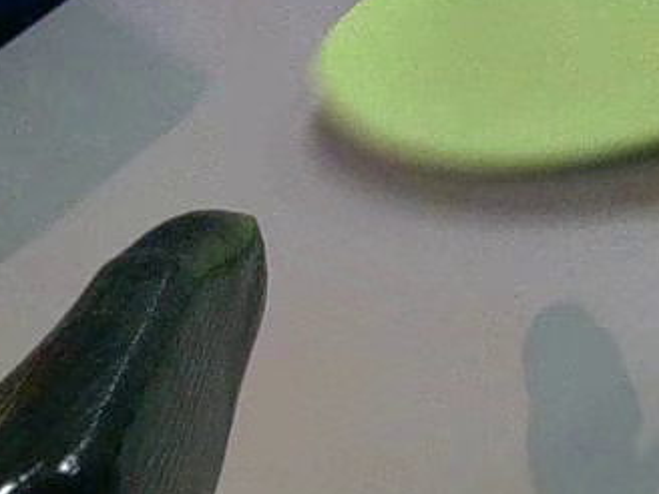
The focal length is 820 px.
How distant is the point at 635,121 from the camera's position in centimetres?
22.9

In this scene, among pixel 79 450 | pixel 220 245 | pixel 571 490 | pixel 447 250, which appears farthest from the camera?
pixel 447 250

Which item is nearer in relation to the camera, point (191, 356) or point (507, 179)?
point (191, 356)

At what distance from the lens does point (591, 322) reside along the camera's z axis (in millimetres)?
201

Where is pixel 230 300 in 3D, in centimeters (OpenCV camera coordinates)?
(-1.1, 0.6, 9.2)

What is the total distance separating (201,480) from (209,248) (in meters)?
0.023

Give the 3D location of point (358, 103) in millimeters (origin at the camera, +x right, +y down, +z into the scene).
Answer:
(11, -55, 310)

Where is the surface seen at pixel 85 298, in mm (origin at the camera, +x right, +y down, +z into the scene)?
(-22, 5, 80)

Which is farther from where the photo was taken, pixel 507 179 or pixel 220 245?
pixel 507 179

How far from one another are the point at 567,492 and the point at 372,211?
0.128 metres

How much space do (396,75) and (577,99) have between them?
84 mm

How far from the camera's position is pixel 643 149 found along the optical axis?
22.8cm

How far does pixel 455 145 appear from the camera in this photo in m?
0.266

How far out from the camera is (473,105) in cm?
28.4

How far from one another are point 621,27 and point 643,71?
0.033 m

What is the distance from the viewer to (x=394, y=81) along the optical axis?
0.316 metres

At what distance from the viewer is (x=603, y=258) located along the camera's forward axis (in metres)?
0.213

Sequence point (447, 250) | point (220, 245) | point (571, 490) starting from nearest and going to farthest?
point (220, 245)
point (571, 490)
point (447, 250)

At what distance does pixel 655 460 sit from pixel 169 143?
0.966 ft

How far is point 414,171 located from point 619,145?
0.259ft

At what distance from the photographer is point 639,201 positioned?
8.59 inches

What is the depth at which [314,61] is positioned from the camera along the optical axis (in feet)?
1.276

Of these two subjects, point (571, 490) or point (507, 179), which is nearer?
point (571, 490)
